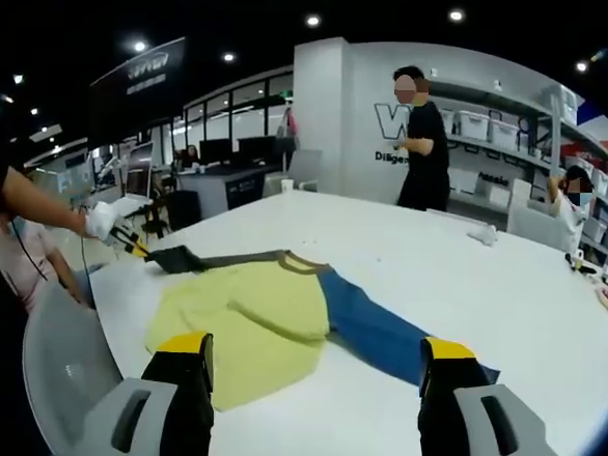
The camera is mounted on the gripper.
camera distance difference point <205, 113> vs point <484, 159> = 9 feet
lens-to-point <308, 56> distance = 7 feet
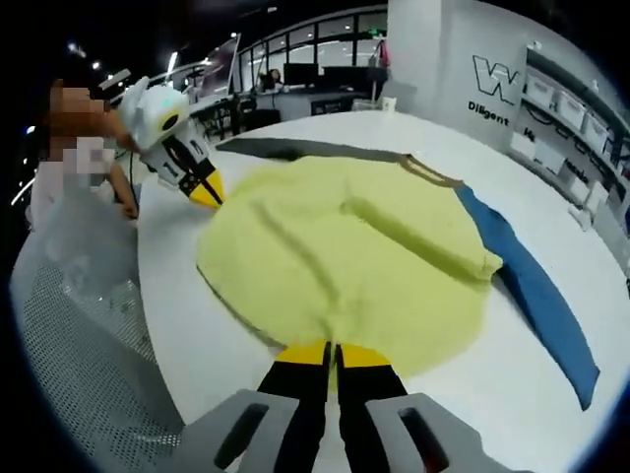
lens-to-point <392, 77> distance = 6 feet
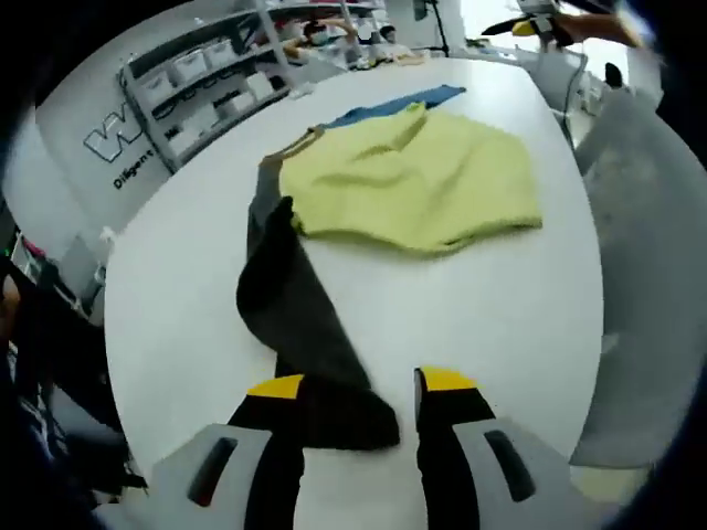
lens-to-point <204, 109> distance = 5 feet
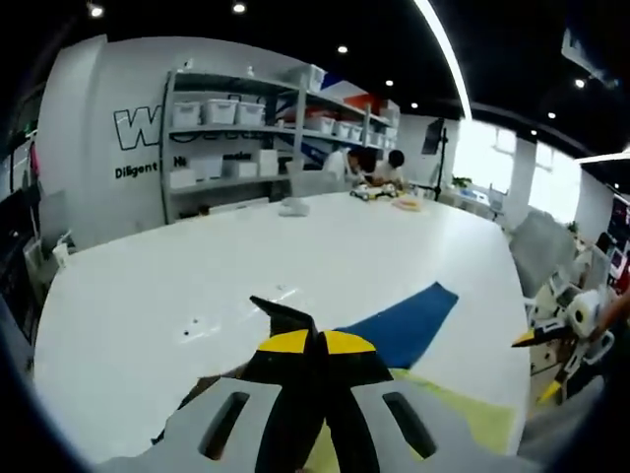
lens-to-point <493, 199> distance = 12 feet
